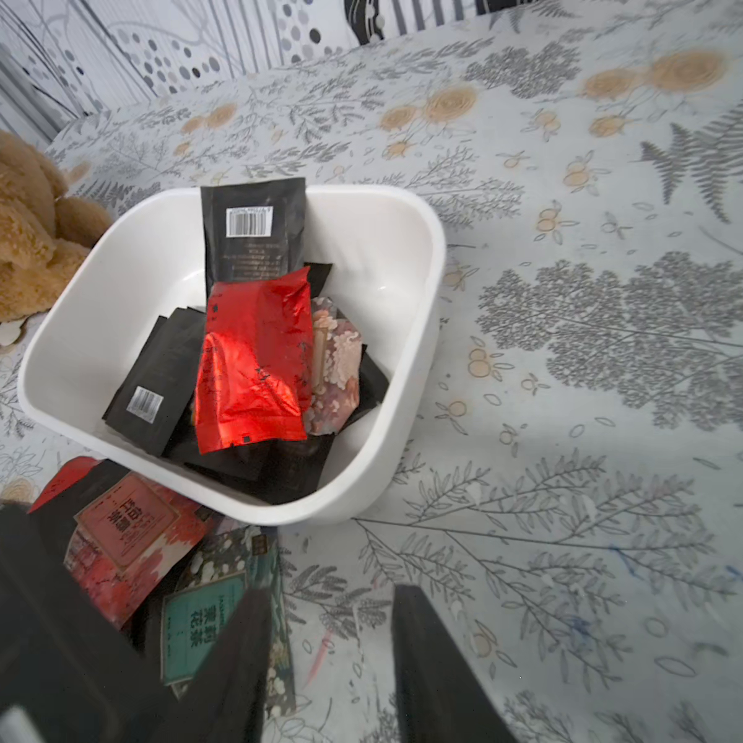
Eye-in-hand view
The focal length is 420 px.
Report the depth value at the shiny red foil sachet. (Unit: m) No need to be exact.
From where the picture was taken, the shiny red foil sachet is about 0.19 m away.
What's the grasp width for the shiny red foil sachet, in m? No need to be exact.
Width-wise, the shiny red foil sachet comes in at 0.05 m.
